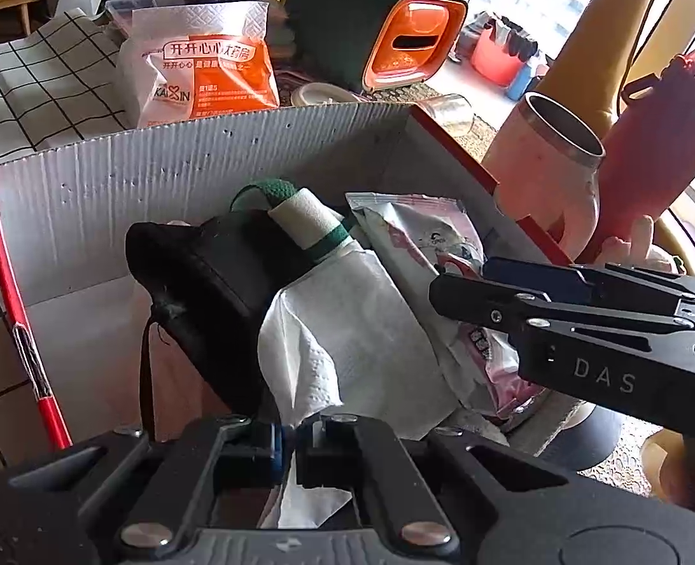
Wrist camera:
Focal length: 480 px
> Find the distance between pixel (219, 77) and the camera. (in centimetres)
approx. 34.8cm
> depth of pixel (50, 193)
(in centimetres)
approx. 19.2cm
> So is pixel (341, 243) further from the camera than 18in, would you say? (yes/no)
no
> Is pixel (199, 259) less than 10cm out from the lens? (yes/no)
no
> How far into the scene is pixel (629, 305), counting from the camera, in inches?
approx. 7.6in
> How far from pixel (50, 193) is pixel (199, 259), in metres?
approx. 0.095m
